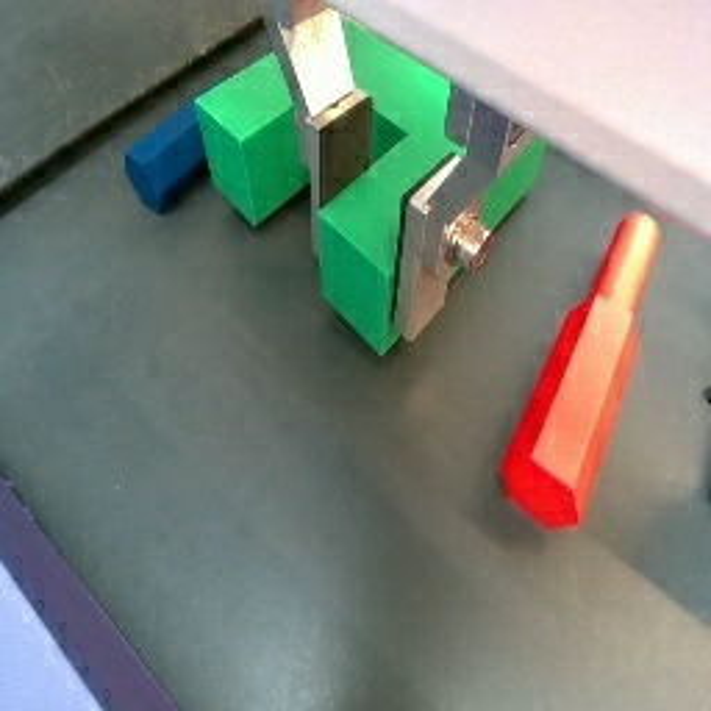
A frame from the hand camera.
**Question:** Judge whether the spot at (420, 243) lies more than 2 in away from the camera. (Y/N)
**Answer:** Y

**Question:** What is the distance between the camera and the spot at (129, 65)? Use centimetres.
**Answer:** roughly 22.0 cm

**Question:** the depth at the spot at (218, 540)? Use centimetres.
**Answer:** roughly 12.5 cm

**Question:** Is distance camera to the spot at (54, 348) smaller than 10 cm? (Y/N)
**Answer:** N

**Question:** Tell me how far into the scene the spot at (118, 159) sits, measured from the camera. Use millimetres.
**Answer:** roughly 212 mm

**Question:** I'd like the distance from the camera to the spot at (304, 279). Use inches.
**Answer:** roughly 6.8 in

